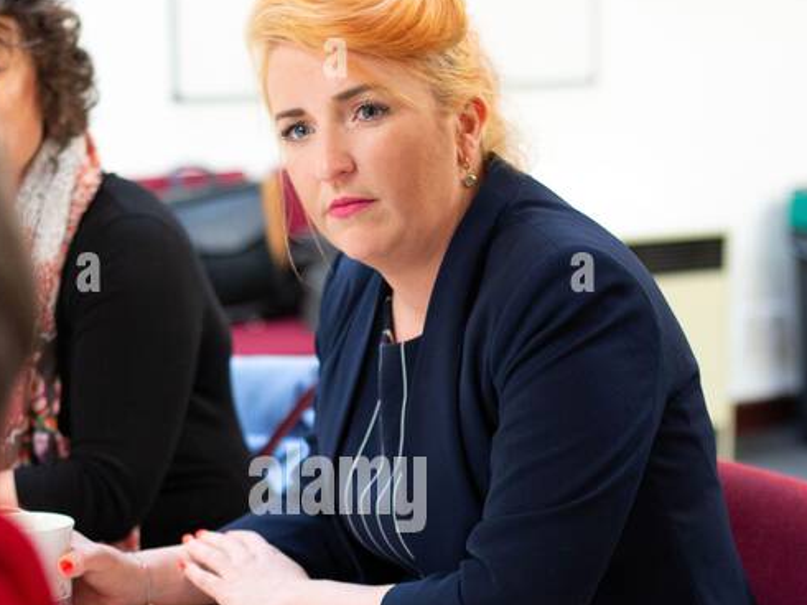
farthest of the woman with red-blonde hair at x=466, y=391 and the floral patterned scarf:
The floral patterned scarf
